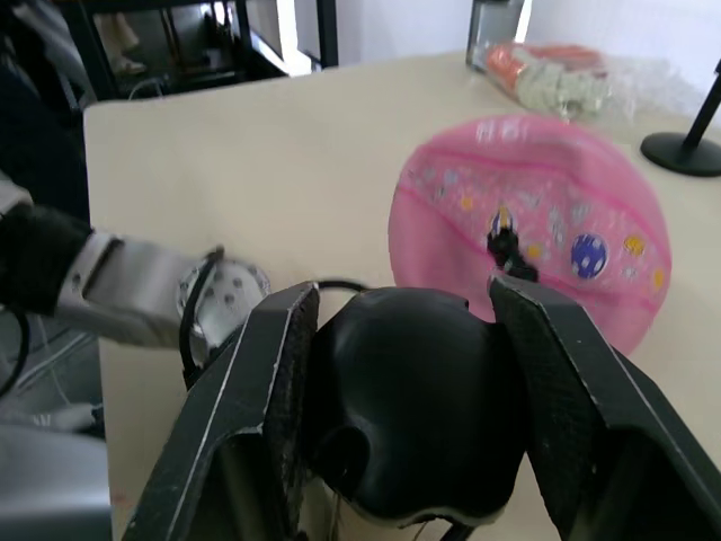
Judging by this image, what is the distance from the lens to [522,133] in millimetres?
273

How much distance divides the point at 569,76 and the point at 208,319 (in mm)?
577

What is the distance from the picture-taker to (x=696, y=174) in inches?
19.72

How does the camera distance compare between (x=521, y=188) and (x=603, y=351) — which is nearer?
(x=603, y=351)

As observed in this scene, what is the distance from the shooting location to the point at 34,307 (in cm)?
23.6

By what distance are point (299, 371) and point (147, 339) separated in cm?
22.8

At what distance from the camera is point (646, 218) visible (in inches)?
9.32

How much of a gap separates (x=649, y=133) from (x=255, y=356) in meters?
0.671

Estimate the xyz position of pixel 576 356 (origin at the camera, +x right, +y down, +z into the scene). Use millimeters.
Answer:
(31, 13, 63)

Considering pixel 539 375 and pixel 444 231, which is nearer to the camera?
pixel 539 375

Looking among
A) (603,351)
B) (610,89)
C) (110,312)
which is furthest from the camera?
(610,89)

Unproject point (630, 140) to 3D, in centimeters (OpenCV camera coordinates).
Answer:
(34.9, -16.3, 56.7)

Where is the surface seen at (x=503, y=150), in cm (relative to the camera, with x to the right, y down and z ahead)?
(9.1, -7.4, 28.3)

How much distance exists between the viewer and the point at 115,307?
0.248 meters

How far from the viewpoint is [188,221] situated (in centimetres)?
44.8

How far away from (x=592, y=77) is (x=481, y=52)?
0.685ft

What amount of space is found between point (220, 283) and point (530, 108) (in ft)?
1.806

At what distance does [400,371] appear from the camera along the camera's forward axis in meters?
0.072

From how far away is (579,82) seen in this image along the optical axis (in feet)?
1.900

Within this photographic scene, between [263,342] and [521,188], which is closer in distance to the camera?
[263,342]

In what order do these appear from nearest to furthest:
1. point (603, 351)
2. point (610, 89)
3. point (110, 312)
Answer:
point (603, 351), point (110, 312), point (610, 89)

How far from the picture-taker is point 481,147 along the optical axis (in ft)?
0.950

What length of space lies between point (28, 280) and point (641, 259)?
1.060ft
